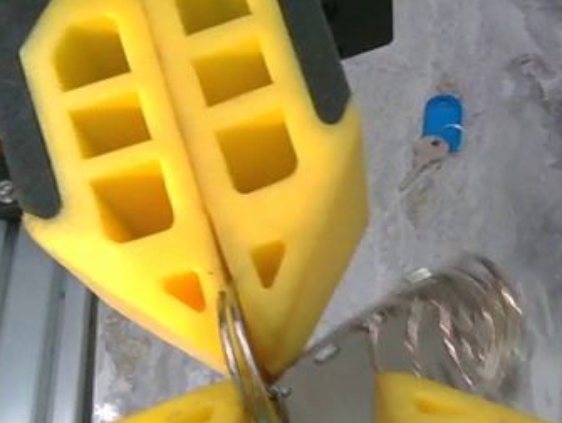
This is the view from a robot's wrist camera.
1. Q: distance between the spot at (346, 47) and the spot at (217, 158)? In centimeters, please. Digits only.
7.6
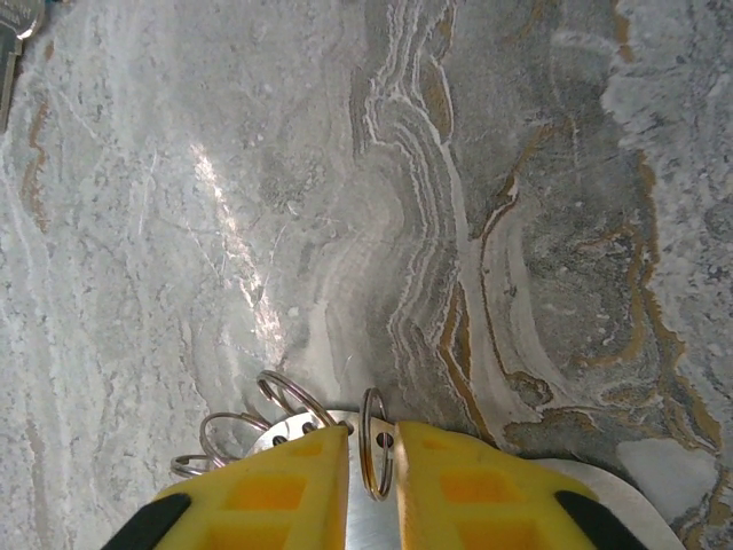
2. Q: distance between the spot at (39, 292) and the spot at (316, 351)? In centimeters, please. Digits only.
8.1
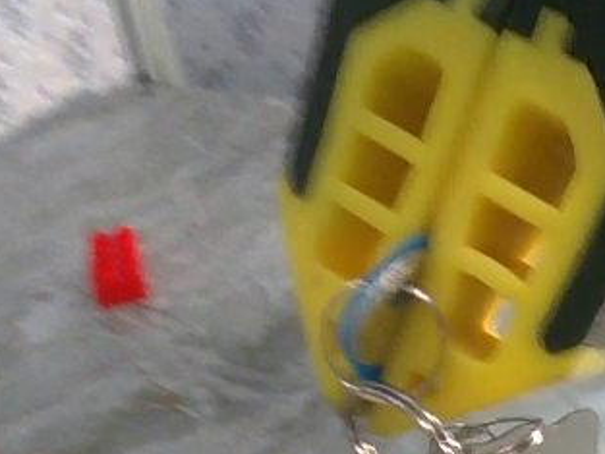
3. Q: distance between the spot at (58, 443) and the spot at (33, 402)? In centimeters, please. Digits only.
4.1
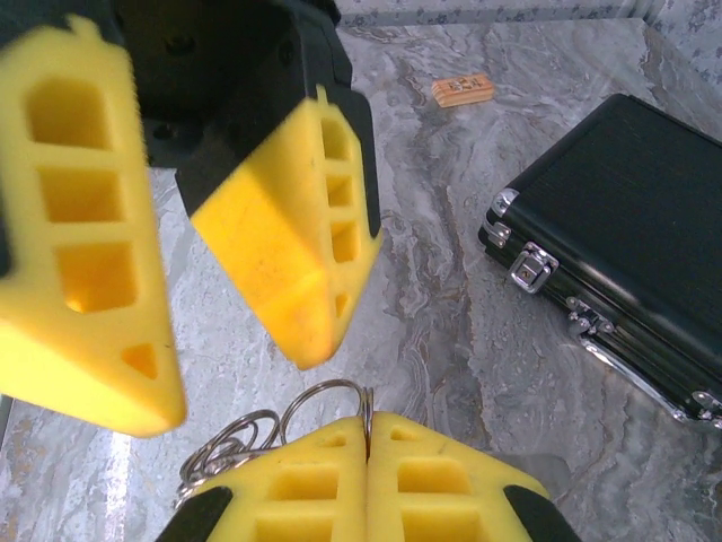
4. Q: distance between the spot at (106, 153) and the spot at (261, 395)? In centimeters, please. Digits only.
25.1
